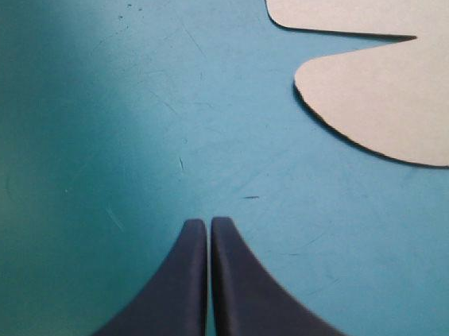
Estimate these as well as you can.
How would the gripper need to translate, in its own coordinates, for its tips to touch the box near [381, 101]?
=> right: 123mm, up: 3mm, forward: 164mm
